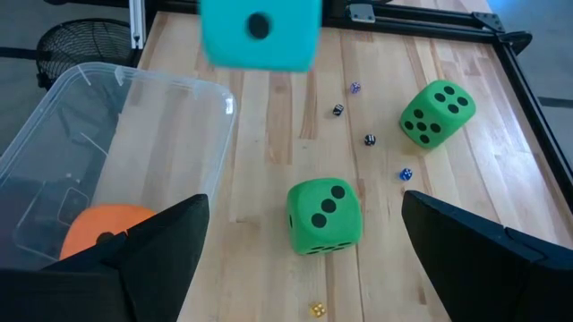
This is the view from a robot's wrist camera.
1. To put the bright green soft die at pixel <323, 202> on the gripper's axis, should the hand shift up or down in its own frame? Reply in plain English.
In the end effector's frame, pointing straight at the bright green soft die at pixel <323, 202> requires the gripper to move down.
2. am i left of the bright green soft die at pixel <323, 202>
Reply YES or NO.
YES
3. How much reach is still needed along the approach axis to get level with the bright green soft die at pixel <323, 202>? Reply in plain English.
The approach-axis offset between the TCP and the bright green soft die at pixel <323, 202> is 20.6 centimeters.
